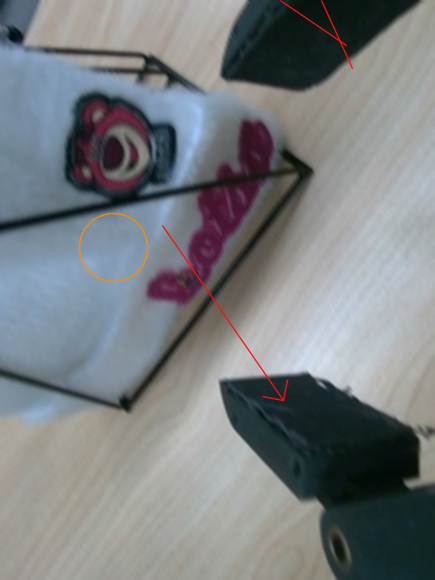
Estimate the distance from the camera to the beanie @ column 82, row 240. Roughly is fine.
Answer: That's 157 millimetres.
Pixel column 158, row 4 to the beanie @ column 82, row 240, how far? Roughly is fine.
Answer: They're about 222 millimetres apart.
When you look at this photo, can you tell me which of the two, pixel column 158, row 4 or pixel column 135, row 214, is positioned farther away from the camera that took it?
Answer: The farther one is pixel column 158, row 4.
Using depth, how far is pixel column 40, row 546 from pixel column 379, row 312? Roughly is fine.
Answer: It comes to 312 millimetres.
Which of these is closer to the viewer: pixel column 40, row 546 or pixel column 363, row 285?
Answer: Pixel column 363, row 285, by the look of it.
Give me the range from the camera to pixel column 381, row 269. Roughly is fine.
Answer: Pixel column 381, row 269 sits about 183 millimetres away.
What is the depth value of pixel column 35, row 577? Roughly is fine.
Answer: 316 millimetres.
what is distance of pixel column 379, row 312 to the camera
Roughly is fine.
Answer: I'd estimate 183 millimetres.
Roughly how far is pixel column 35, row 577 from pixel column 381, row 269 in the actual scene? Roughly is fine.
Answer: Around 343 millimetres, point to point.
